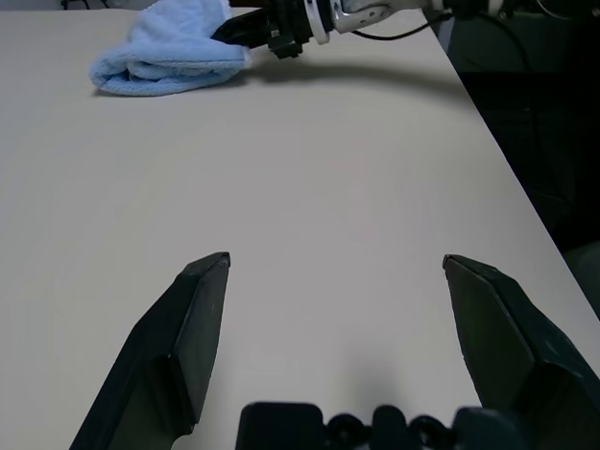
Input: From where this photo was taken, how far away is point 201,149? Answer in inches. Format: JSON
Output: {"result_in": 13.9}
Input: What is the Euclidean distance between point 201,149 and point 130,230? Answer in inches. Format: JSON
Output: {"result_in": 4.5}
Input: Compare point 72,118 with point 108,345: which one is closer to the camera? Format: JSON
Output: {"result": "point 108,345"}
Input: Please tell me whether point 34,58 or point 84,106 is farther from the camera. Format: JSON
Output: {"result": "point 34,58"}
